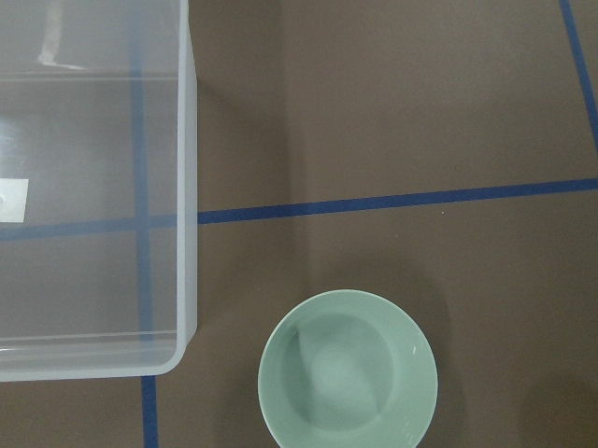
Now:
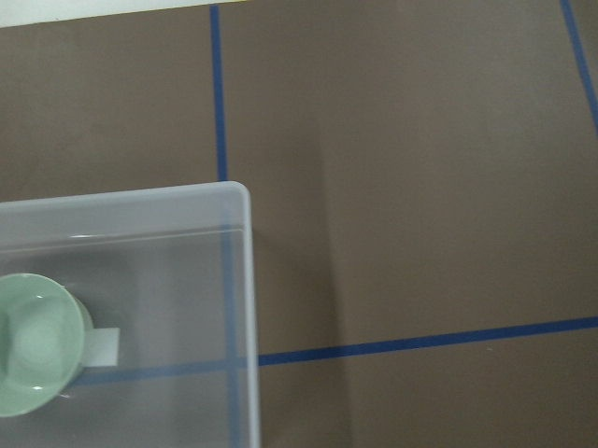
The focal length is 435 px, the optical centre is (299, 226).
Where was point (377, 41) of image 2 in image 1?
out of view
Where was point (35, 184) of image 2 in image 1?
out of view
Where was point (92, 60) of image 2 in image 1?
out of view
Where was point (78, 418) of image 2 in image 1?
out of view
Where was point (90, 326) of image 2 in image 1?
out of view
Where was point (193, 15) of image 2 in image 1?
out of view
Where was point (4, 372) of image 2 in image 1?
out of view
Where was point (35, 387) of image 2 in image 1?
out of view
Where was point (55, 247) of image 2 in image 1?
out of view
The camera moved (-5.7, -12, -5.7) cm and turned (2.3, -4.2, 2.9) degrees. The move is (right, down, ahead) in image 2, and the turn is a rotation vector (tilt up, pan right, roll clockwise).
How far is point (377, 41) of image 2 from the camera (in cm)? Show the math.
Same point in image 1: out of view, so can't triangulate
Depth by eye ≈ 46.9 cm
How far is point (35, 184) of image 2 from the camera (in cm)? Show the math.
Same point in image 1: out of view, so can't triangulate
Depth by eye ≈ 43.6 cm
